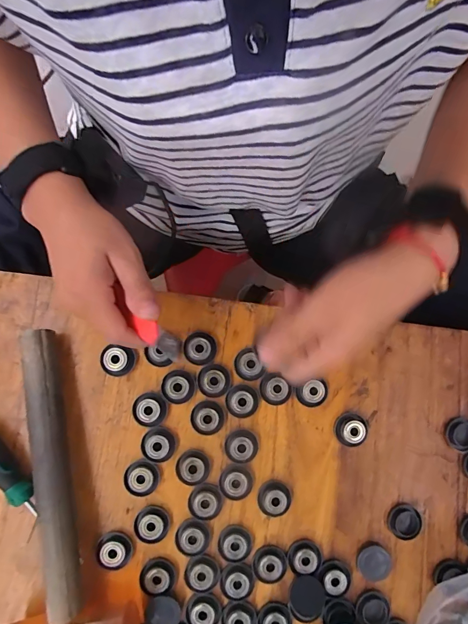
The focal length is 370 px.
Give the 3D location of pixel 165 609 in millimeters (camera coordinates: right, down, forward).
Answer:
(-63, 273, 316)

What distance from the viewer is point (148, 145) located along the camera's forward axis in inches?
10.51

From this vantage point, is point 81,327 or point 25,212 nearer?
point 25,212

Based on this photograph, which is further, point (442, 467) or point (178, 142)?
point (442, 467)

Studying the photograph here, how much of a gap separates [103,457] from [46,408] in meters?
0.071

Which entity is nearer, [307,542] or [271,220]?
[307,542]

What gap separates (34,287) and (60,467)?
0.174 m

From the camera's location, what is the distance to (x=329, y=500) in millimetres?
347

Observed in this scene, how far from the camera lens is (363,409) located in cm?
36.6

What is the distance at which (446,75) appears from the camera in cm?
27.4

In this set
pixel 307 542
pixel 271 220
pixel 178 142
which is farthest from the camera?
pixel 271 220

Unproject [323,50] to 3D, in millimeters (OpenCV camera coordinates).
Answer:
(48, -138, 208)

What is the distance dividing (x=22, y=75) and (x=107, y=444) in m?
0.323

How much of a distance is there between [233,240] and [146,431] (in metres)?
0.250

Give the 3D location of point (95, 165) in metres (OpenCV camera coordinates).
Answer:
(-0.109, -0.114, 0.304)

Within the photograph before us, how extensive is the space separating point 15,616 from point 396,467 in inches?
15.30

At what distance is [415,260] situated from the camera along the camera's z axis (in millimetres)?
233

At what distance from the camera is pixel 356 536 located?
34.6 centimetres

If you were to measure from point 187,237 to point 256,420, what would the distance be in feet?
0.806

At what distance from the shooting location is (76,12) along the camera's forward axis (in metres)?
0.198

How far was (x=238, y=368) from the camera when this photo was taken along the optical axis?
0.359 meters

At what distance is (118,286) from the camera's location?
0.278 m

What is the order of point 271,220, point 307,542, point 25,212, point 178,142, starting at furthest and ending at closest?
point 271,220, point 307,542, point 25,212, point 178,142
